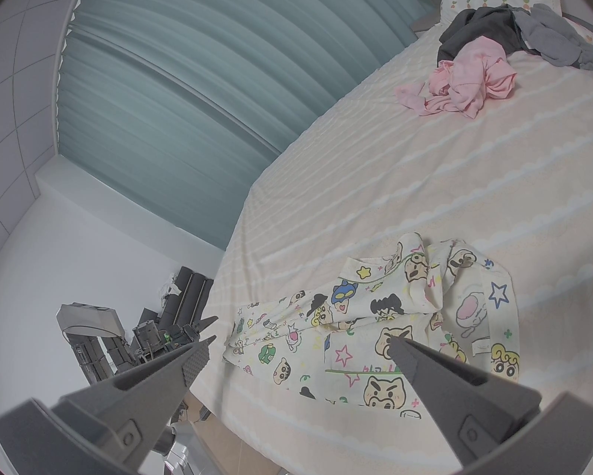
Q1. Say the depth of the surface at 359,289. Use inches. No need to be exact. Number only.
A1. 11

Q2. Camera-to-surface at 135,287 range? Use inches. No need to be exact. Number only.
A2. 68

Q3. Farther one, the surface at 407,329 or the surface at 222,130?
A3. surface at 222,130

